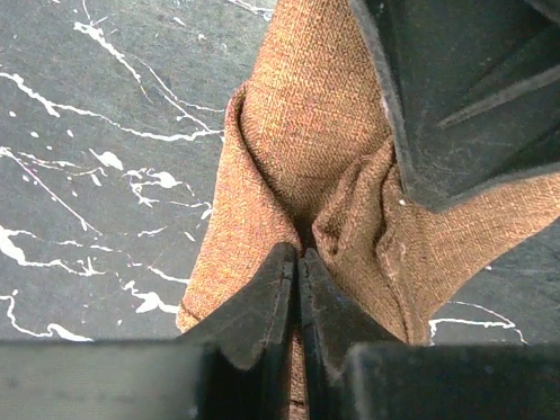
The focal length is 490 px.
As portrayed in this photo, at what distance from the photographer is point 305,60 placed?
5.35 inches

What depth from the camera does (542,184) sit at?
0.139 metres

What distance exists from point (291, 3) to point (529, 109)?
69 millimetres

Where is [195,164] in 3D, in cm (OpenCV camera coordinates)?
(-3.0, -1.6, 17.6)

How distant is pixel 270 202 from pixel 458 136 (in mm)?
59

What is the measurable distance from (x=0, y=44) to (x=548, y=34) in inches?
6.80

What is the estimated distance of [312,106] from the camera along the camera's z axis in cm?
14.1

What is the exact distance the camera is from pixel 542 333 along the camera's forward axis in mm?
176

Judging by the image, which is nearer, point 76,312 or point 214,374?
point 214,374

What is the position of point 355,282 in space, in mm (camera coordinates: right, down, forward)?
(23, 22, 147)

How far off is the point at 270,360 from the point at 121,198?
0.418 feet

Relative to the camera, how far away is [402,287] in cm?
15.5

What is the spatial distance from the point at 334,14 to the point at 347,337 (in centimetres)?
8.9

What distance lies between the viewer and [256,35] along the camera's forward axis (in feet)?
0.503

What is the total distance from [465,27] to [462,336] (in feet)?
0.423

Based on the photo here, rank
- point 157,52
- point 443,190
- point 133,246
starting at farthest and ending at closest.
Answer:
point 133,246, point 157,52, point 443,190

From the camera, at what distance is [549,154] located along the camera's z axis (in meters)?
0.103

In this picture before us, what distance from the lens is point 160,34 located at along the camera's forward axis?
0.159 m

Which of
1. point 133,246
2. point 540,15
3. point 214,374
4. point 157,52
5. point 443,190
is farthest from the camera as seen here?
point 133,246

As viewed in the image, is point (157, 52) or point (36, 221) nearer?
point (157, 52)

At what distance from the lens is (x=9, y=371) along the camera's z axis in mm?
33

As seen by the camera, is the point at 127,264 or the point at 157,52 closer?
the point at 157,52

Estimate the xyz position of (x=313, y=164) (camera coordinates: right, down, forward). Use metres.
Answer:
(0.011, -0.014, 0.150)
